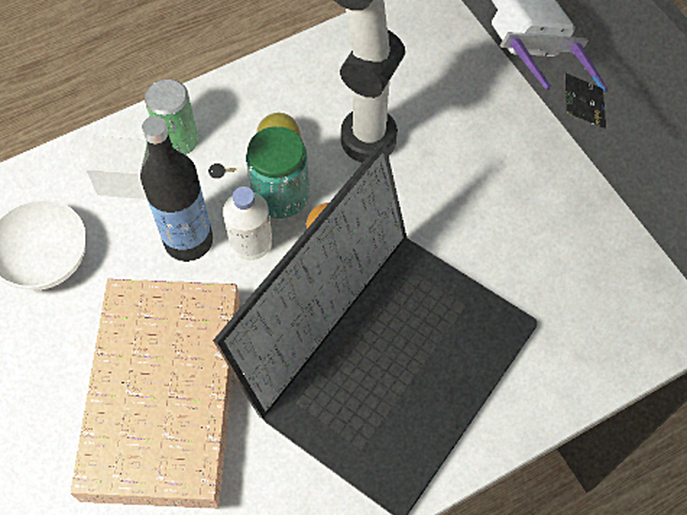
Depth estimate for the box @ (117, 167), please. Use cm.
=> Close to 140 centimetres.
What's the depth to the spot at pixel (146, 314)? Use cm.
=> It's roughly 131 centimetres from the lens.
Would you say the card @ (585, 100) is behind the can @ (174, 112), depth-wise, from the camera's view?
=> No
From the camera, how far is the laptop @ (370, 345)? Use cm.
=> It's roughly 134 centimetres from the lens.
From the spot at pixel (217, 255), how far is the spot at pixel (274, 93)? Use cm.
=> About 31 centimetres.
